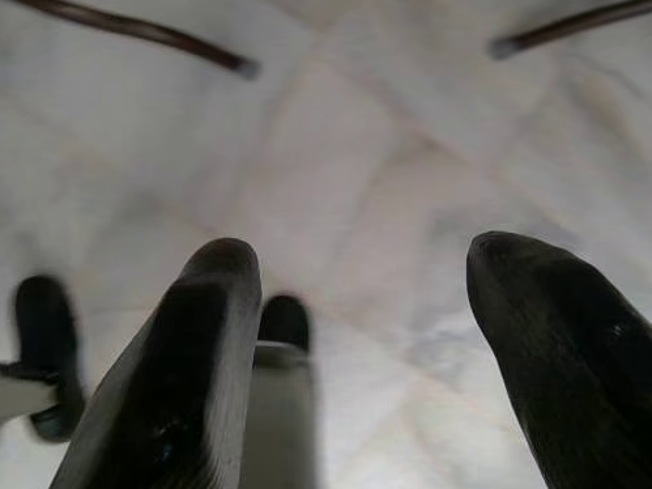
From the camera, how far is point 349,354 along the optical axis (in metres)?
0.659

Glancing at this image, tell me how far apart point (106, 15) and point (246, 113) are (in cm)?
19.4

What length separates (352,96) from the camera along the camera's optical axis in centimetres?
67.5

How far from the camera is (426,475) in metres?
0.658

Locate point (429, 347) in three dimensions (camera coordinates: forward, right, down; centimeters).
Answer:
(66.2, 12.7, 12.6)

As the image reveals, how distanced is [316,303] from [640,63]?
598 millimetres

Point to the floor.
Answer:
(362,144)

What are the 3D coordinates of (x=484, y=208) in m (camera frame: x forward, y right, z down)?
(0.670, 0.199, -0.045)

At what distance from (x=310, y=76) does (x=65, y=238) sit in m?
0.372

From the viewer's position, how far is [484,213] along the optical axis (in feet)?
2.199

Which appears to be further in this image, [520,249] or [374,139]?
[374,139]

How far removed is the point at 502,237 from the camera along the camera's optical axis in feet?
0.332

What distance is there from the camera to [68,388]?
0.594 m

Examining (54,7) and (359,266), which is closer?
(54,7)

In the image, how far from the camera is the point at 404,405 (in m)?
0.660

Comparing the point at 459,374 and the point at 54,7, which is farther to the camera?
the point at 459,374

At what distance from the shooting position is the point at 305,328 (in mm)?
654

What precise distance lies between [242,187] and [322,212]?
10.5 cm
